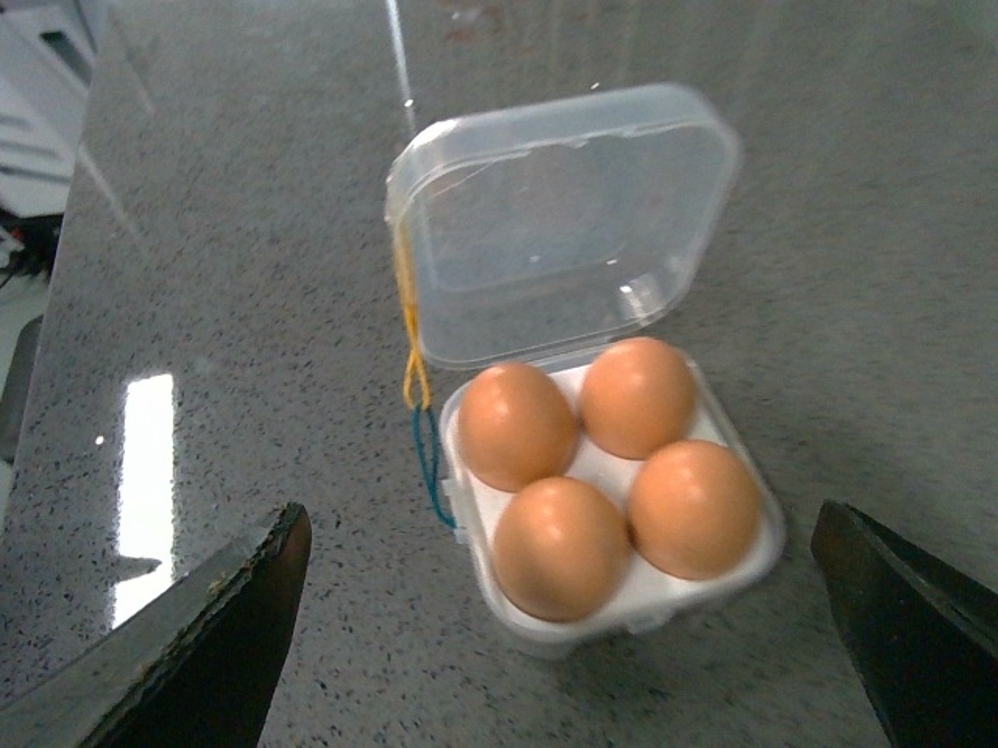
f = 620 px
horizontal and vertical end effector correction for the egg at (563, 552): right 1 centimetre, then down 6 centimetres
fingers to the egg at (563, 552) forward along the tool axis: 5 centimetres
